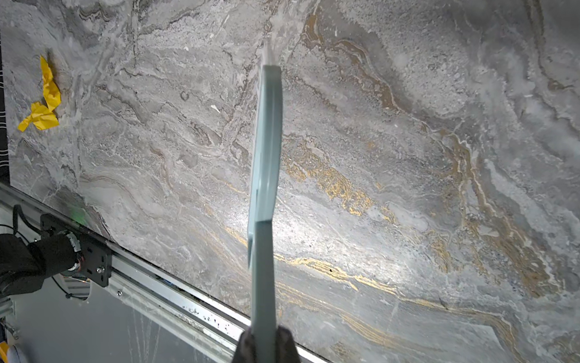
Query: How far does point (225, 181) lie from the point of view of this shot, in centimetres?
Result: 36
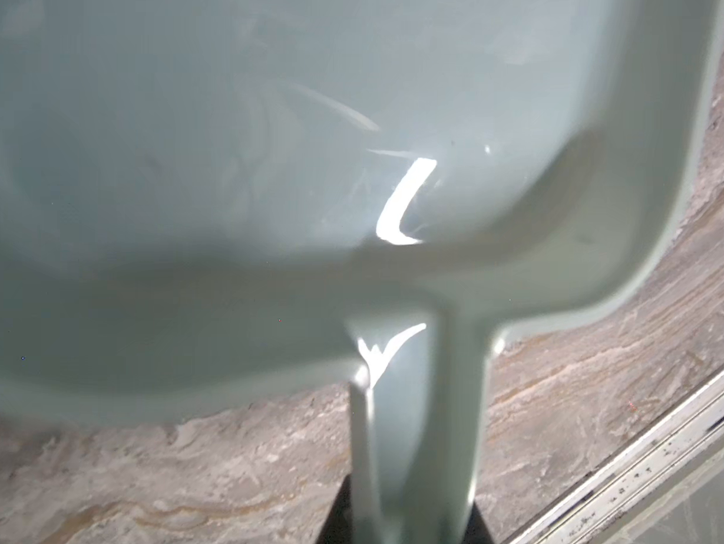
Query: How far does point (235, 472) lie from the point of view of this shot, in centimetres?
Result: 12
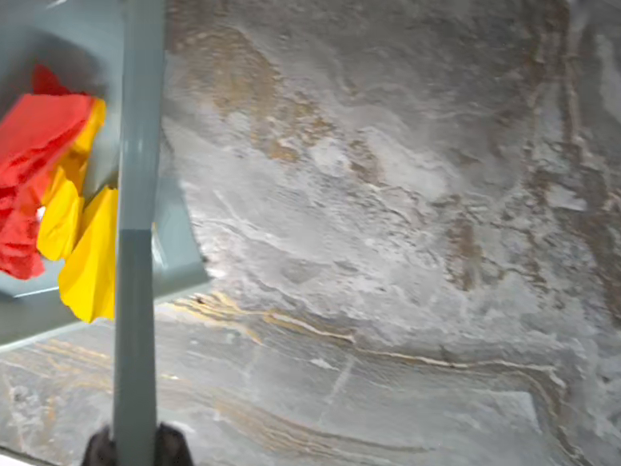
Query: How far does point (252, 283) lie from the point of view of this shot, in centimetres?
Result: 24
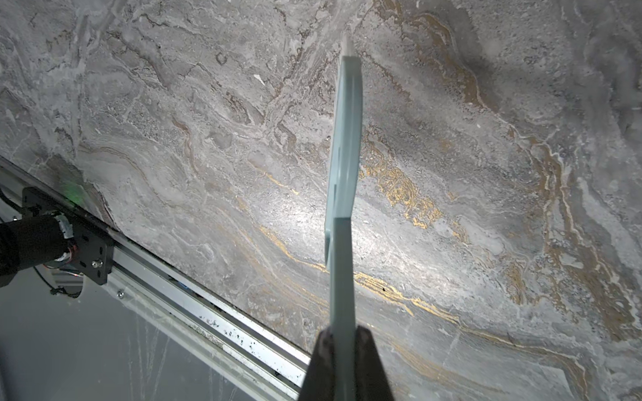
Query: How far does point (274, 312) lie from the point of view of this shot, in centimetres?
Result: 34
